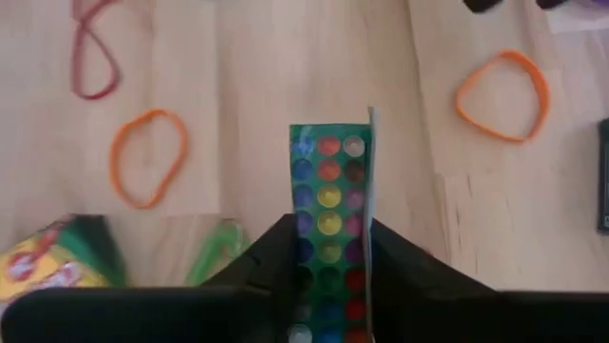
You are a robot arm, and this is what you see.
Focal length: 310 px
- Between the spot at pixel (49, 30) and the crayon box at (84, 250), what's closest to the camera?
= crayon box at (84, 250)
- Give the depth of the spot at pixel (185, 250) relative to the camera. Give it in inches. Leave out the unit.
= 8
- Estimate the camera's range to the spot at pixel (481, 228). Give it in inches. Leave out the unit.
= 7
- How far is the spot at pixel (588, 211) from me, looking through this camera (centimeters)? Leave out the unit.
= 19
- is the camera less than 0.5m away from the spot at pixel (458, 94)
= yes
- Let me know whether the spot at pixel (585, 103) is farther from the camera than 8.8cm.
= yes
